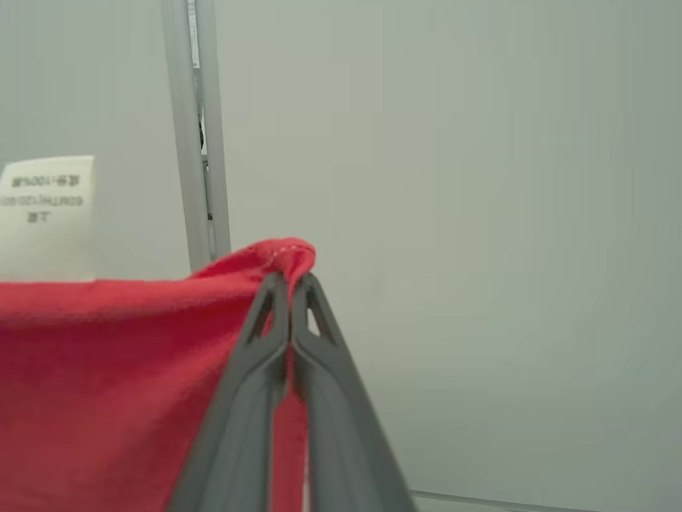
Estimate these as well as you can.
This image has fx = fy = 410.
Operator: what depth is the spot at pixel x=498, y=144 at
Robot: ~0.651 m
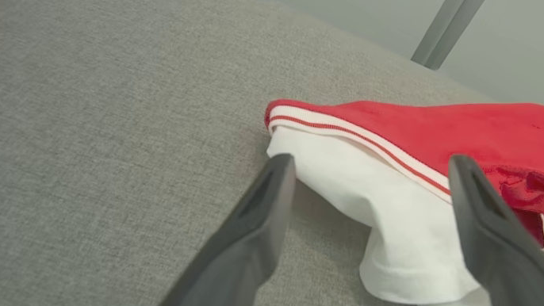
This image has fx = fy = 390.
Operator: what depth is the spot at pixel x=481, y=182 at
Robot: ~0.085 m
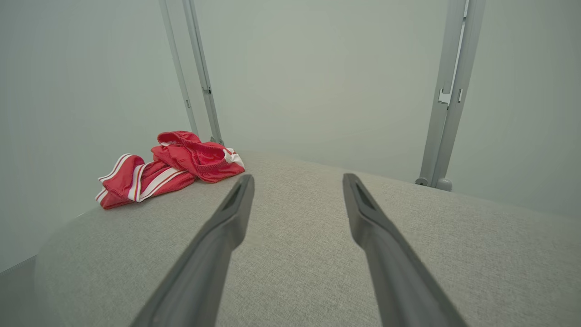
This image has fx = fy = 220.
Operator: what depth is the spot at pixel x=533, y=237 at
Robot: ~0.277 m
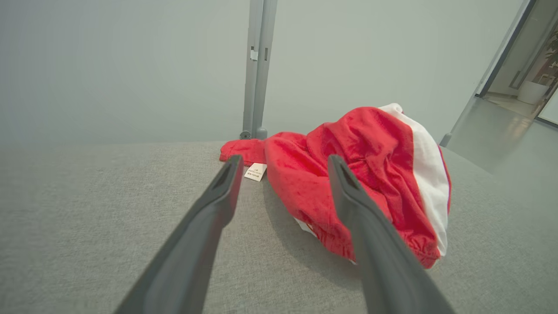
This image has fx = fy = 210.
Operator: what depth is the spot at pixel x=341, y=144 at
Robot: ~0.226 m
